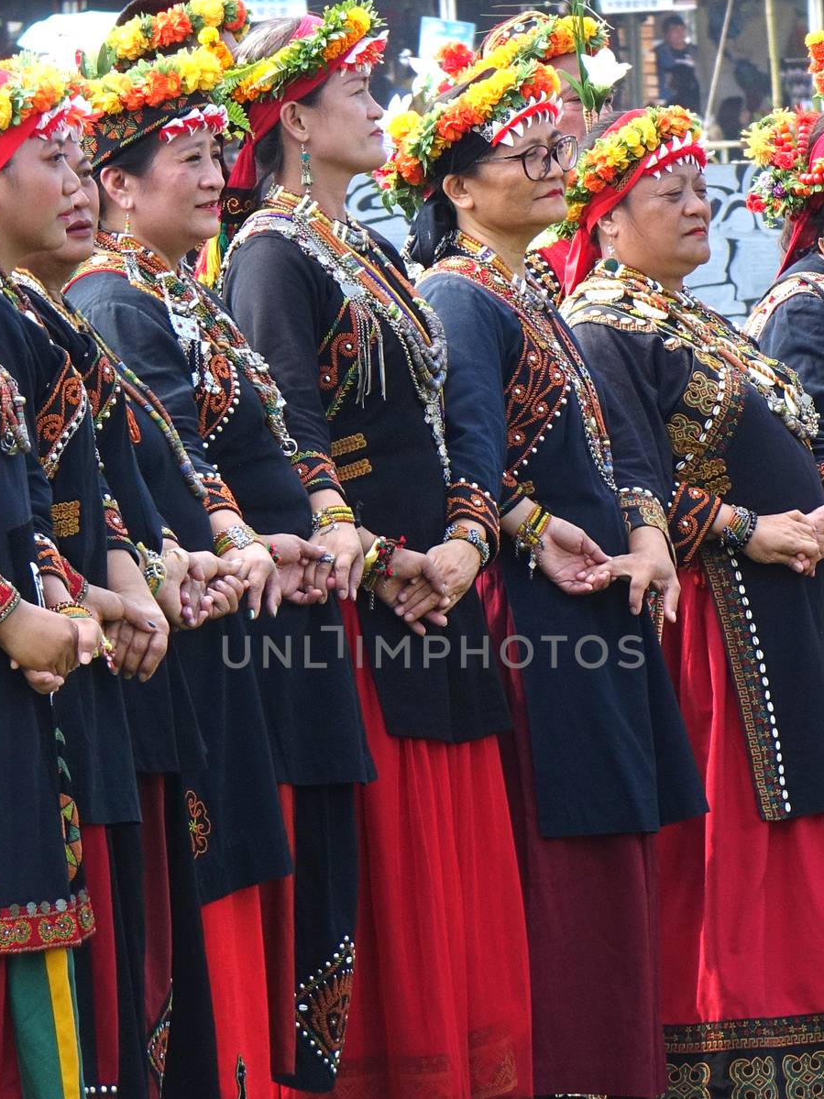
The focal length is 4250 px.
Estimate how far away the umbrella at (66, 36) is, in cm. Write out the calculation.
Opposite edges: (17, 40), (104, 40)
True span ≈ 23.8 cm
Span in pixels = 104 - 17 = 87 px
Depth = focal length · true span / span in pixels = 4250 · 23.8 / 87 = 1162.6 cm
